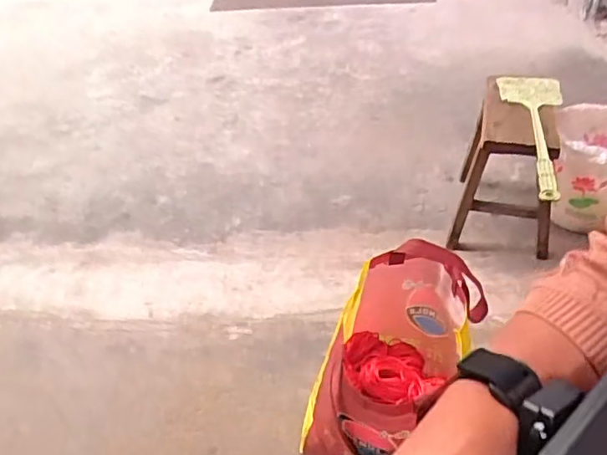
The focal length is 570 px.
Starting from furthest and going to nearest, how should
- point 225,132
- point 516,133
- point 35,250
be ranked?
point 225,132
point 35,250
point 516,133

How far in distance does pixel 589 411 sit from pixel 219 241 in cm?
112.2

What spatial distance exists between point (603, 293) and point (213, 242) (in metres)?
1.09

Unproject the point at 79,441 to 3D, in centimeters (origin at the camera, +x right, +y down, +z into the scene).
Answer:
(-36.5, 34.9, 92.7)

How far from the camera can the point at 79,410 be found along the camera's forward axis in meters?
0.98

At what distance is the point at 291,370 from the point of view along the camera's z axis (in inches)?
40.20

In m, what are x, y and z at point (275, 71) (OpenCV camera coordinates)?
(-0.096, -0.533, 1.938)

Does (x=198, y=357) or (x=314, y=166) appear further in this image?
(x=314, y=166)

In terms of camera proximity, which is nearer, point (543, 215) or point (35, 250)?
point (543, 215)

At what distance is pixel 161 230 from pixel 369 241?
1.634ft

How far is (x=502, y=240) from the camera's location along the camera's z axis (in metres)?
1.25

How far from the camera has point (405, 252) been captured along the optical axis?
796 mm

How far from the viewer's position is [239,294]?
117.8 centimetres

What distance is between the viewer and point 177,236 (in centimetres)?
135.6

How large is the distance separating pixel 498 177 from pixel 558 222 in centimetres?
30.7

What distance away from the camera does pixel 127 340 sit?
43.15 inches

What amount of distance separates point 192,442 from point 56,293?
1.630 feet

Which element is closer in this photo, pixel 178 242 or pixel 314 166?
pixel 178 242

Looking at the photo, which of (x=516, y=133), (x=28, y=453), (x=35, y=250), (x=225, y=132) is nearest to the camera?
(x=28, y=453)

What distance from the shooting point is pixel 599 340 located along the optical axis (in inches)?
12.40

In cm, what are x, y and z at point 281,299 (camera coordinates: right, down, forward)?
(-4.6, 14.9, 116.7)

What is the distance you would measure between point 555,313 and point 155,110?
66.24 inches

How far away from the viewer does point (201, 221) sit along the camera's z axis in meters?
1.39
